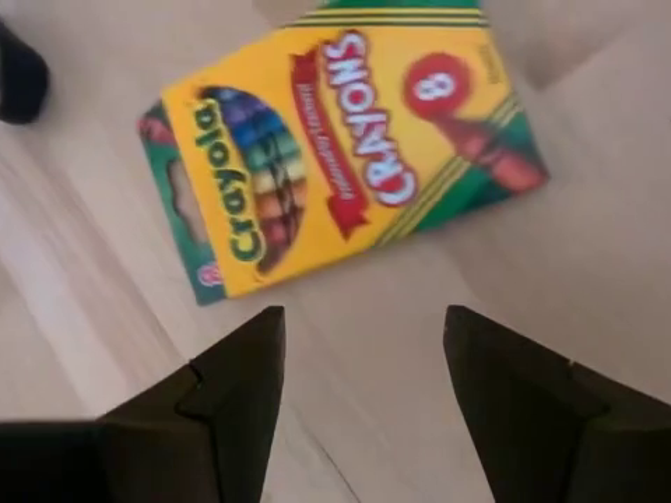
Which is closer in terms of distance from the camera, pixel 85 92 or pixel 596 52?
pixel 596 52

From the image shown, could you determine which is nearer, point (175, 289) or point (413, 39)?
point (413, 39)

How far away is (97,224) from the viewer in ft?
0.545

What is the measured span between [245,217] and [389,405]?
0.073m

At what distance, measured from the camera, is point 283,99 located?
13.3cm

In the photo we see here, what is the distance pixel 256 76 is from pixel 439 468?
13.0cm

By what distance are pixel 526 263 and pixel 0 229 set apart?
195mm

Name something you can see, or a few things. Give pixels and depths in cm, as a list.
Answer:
- crayon box (337, 147): 12.9 cm

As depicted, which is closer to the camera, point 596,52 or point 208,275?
point 596,52

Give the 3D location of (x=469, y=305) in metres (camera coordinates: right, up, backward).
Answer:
(0.039, -0.016, -0.133)

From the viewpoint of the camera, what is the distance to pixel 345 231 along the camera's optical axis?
0.424ft

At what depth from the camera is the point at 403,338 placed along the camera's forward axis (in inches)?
5.45

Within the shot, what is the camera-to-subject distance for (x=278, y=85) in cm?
13.3

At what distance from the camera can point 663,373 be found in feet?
0.397

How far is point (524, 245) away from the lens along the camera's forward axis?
12.8cm

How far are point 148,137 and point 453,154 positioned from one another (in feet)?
0.338

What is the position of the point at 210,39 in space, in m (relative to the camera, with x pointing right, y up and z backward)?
(-0.042, 0.071, -0.151)

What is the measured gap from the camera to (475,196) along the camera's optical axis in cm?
12.1
